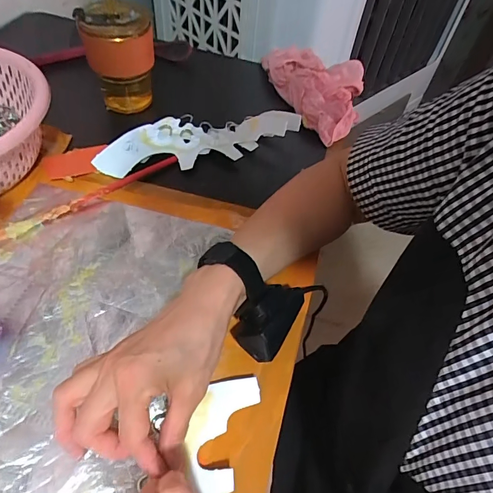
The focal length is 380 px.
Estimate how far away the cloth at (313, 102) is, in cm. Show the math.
Opposite edges: (263, 68), (363, 68)
Actual size ≈ 14.9 cm
Size in the image = 363 - 263 = 100 px
Distance from the camera = focal length * actual size / size in the image = 380 * 14.9 / 100 = 56.6 cm
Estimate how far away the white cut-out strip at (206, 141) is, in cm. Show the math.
Opposite edges: (97, 155), (300, 129)
Actual size ≈ 26.6 cm
Size in the image = sqrt((300 - 97)^2 + (155 - 129)^2) = 205 px
Distance from the camera = focal length * actual size / size in the image = 380 * 26.6 / 205 = 49.3 cm
